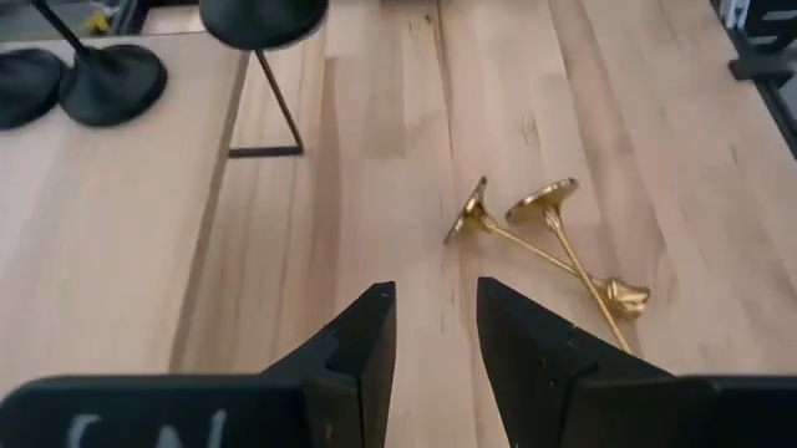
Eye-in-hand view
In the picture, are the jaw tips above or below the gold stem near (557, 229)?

Below.

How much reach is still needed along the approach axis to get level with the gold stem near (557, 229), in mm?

Approx. 216 millimeters.

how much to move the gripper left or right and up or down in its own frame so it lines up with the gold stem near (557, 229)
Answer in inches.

4.6 inches right and 2.3 inches down.

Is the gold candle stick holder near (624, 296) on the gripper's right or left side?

Right.

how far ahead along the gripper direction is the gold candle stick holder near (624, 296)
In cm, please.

Approx. 18.1 centimeters.

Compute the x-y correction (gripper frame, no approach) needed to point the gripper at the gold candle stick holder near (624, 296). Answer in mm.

164 millimeters right and 103 millimeters down.

